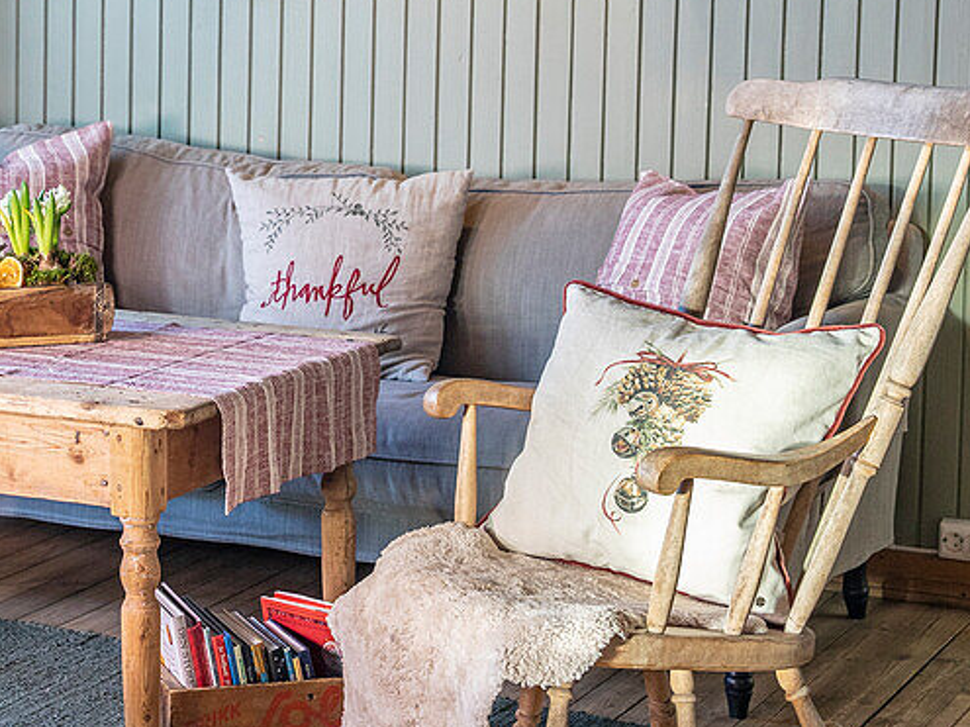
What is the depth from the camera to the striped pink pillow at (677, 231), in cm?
410.5
